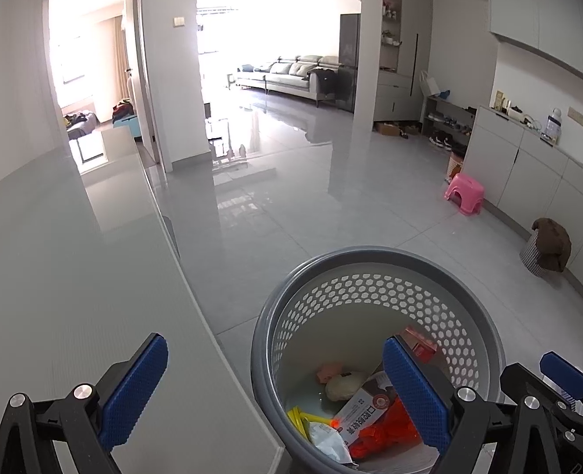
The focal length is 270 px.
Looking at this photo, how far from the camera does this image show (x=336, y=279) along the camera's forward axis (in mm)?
317

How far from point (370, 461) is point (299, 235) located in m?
1.283

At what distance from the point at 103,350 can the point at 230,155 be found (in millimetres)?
2420

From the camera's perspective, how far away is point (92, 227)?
0.308 meters

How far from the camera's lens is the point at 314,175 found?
6.900ft

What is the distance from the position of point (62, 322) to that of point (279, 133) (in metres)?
3.045

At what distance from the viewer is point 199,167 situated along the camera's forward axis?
2.205 metres

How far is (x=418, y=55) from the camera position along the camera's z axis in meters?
2.856

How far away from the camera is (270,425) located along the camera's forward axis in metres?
0.145

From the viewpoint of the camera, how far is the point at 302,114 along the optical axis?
3666mm

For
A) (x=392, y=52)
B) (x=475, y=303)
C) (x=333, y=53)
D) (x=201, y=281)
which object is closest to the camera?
(x=475, y=303)

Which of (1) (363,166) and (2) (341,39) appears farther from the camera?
(2) (341,39)

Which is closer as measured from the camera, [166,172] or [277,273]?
[277,273]

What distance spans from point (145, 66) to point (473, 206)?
2781 millimetres

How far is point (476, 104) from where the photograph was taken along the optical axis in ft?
8.723

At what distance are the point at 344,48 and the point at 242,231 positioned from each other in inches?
146.48

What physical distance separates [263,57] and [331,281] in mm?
6762

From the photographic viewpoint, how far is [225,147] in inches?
101.52

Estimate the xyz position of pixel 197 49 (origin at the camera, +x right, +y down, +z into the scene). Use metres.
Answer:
(-0.713, -1.525, 1.683)

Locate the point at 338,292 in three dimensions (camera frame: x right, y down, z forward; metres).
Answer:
(0.061, 0.070, 0.334)

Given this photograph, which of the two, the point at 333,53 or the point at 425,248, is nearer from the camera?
the point at 425,248

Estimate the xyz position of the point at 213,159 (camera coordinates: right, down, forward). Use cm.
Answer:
(-70.0, -71.6, 233.3)

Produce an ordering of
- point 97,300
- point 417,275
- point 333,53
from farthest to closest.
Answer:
point 333,53, point 417,275, point 97,300
